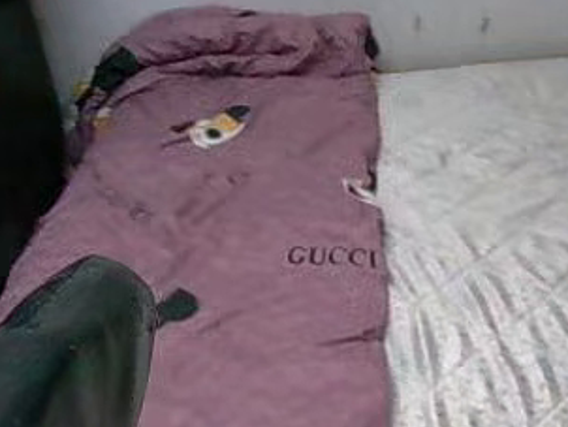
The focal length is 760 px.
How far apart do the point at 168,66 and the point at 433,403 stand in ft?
2.882

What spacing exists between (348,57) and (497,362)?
0.727 metres

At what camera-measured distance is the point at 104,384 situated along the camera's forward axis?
0.272 ft

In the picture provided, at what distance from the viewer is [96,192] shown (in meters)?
1.024

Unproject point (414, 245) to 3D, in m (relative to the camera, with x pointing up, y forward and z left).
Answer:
(-0.037, 0.862, -0.150)

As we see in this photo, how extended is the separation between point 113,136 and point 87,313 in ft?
3.716

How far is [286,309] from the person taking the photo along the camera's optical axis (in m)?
0.757

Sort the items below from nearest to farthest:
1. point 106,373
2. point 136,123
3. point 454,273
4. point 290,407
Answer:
point 106,373, point 290,407, point 454,273, point 136,123

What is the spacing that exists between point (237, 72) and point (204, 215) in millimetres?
448

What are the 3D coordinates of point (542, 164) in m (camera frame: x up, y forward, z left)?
(0.065, 1.000, -0.345)

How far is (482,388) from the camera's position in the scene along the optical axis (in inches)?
25.31

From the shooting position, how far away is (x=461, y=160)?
1.040 metres

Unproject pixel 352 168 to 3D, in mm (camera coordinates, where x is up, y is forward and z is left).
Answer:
(57, 994, -91)

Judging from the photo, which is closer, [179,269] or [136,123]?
[179,269]

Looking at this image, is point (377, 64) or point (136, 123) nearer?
point (136, 123)

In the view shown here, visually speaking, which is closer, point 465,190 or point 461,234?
point 461,234

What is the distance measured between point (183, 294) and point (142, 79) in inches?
24.87

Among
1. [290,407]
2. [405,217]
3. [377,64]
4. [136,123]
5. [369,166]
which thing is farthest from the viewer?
[377,64]

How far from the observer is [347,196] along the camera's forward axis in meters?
0.925

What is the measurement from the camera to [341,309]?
0.747 meters

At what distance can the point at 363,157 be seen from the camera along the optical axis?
1031mm

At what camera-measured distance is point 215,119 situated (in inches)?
46.93

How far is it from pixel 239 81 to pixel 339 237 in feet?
1.764
